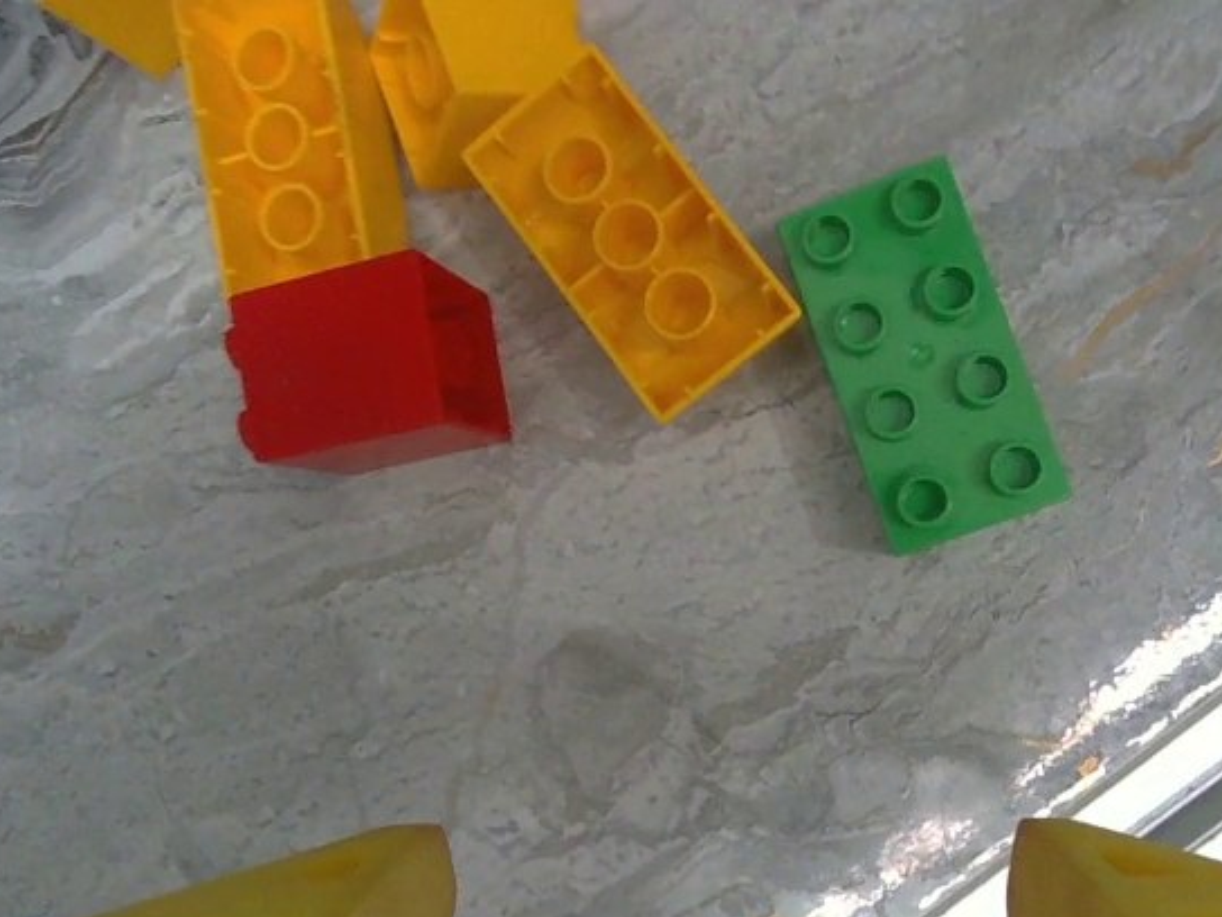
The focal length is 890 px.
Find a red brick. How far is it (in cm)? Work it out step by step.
Location: (367, 360)
Endpoints: (244, 387), (496, 339)
Span in pixels = √((496 − 244)² + (387 − 339)²) = 257 px
True span ≈ 4.7 cm
Distance = focal length × true span / span in pixels = 890 × 4.7 / 257 = 16.3 cm
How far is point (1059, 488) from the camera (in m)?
0.147
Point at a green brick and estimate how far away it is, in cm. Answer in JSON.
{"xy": [922, 353], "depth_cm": 15.1}
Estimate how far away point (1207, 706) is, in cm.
16.3
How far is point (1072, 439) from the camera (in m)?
0.166
